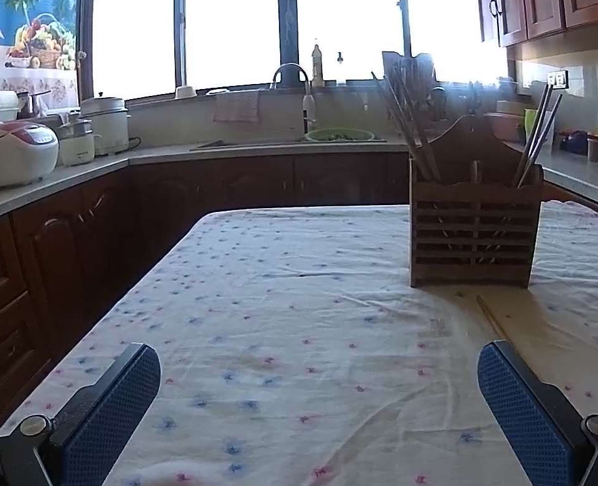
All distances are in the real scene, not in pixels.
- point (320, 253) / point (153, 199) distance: 1249 millimeters
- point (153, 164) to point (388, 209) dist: 1148 millimeters
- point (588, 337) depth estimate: 276 millimeters
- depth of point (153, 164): 1518 millimeters
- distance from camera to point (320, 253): 521 millimeters
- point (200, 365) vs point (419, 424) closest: Point (419, 424)
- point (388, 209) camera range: 712 millimeters
